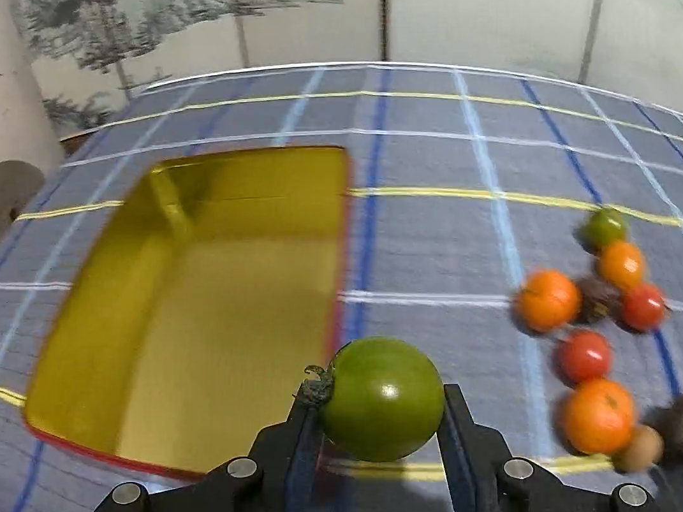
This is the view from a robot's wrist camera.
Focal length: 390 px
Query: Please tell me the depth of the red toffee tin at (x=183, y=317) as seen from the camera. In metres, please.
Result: 0.240 metres.
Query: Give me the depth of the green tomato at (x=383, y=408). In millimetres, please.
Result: 97 millimetres.
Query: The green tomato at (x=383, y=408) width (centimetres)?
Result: 3.1 centimetres.
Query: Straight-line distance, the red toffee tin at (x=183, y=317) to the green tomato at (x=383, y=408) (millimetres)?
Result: 195 millimetres.
